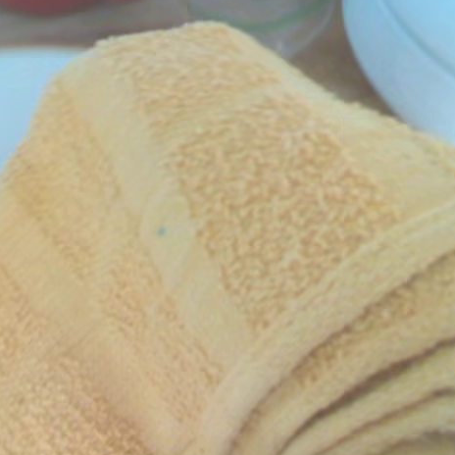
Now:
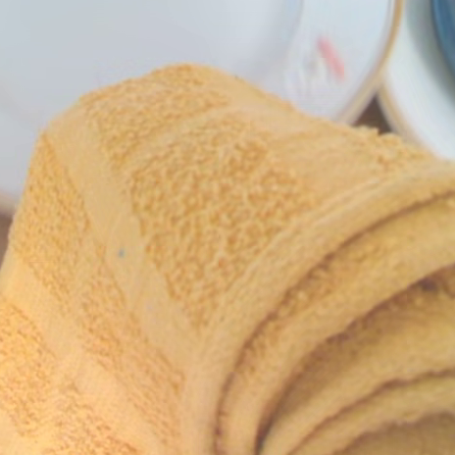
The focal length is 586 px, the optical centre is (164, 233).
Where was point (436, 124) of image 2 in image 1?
out of view
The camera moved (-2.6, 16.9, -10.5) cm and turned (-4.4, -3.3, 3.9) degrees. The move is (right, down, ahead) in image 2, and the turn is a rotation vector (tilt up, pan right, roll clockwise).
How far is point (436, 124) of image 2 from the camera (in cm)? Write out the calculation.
In image 1: out of view, so can't triangulate
Depth by eye ≈ 26.2 cm
